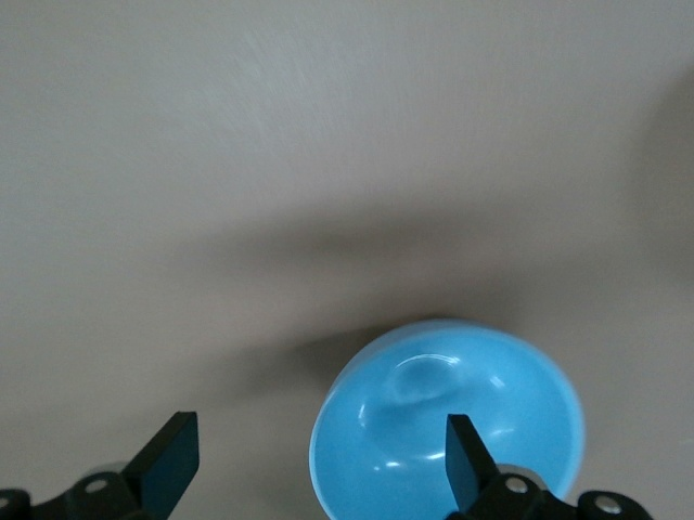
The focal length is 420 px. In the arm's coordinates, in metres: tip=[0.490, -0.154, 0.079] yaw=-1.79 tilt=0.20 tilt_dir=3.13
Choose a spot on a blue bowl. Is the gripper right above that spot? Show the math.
Blue bowl: at (403, 433)
Spot straight below the gripper: (326, 331)
Error right in the image ≈ 0.044 m
Error up in the image ≈ -0.066 m
Image right, in the arm's axes = (cos(yaw), sin(yaw)) = (cos(-1.79), sin(-1.79)) = (-0.217, -0.976)
Image up, in the arm's axes = (-sin(yaw), cos(yaw)) = (0.976, -0.217)
Move = error right * image right + error up * image up = 0.044 * (-0.217, -0.976) + (-0.066) * (0.976, -0.217) = (-0.074, -0.029) m
Goal = tip + move = (0.490, -0.154) + (-0.074, -0.029) = (0.416, -0.183) m
Length of the move = sqrt((-0.074)^2 + (-0.029)^2) = 0.079 m
Lined up (within 0.02 m)? 0.079 >= 0.02, so no
